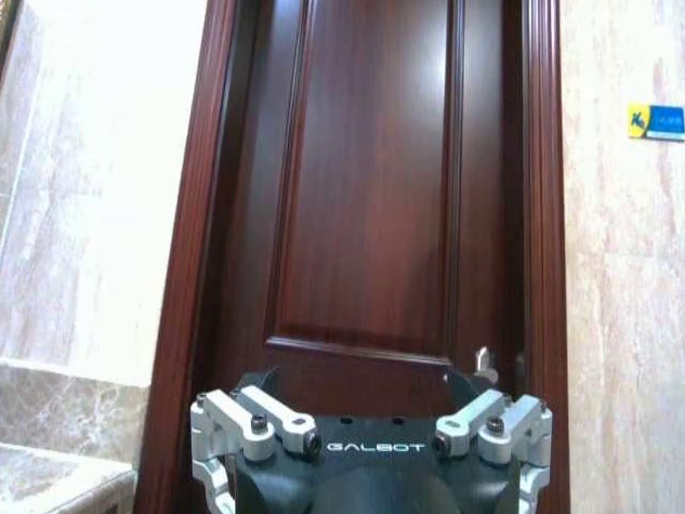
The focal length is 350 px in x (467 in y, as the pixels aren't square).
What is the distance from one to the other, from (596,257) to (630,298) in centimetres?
8.9

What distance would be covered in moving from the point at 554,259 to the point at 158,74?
0.966 metres

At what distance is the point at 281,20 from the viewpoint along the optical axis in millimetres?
990

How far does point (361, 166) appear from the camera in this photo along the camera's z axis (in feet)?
2.984

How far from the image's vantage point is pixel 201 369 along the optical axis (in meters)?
0.774

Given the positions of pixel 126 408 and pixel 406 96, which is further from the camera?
pixel 406 96

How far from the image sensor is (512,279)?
0.815 metres

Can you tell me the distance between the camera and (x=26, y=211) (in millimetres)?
809

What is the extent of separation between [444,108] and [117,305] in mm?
859

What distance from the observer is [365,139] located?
36.29 inches

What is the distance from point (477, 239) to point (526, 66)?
327 mm

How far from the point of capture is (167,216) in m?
0.795

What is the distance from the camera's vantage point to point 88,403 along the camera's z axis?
72.0 cm

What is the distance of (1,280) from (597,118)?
136.5 centimetres

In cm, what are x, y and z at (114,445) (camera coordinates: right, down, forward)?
(-46.0, 28.5, 70.8)

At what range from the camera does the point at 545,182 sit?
766 mm

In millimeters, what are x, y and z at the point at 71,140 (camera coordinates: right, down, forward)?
(-641, -208, 837)

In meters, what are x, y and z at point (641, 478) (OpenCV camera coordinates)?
(0.578, 0.322, 0.667)

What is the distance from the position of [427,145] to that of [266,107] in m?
0.434

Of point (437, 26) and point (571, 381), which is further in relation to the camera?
point (437, 26)
